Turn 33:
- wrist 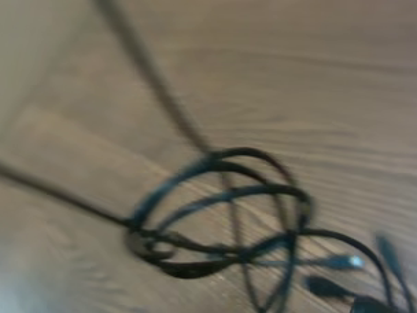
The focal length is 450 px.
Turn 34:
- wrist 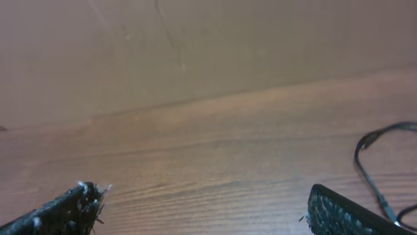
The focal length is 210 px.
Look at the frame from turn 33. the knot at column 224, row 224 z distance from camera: 0.52m
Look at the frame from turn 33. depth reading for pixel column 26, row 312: 0.60m
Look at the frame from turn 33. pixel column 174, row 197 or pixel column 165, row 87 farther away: Pixel column 165, row 87
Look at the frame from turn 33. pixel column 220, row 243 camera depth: 0.51m
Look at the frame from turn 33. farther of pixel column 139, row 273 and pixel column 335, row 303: Pixel column 139, row 273
